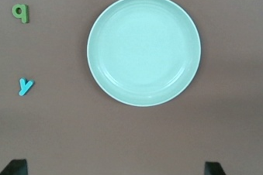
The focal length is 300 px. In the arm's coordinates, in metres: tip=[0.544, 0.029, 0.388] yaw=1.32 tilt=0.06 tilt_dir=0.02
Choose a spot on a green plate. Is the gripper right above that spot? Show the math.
Green plate: pixel (143, 49)
Where the gripper would land: (127, 56)
Error right in the picture ≈ 0.030 m
Error up in the picture ≈ 0.011 m
Picture right, in the arm's axes = (cos(yaw), sin(yaw)) = (cos(1.32), sin(1.32)) = (0.248, 0.969)
Picture up, in the arm's axes = (-sin(yaw), cos(yaw)) = (-0.969, 0.248)
Move = error right · picture right + error up · picture up = 0.030 · (0.248, 0.969) + 0.011 · (-0.969, 0.248) = (-0.003, 0.032) m
Target = tip + move = (0.544, 0.029) + (-0.003, 0.032) = (0.541, 0.061) m
Length of the move = √((-0.003)² + 0.032²) = 0.032 m
Lined up (within 0.02 m)? 0.032 ≥ 0.02, so no
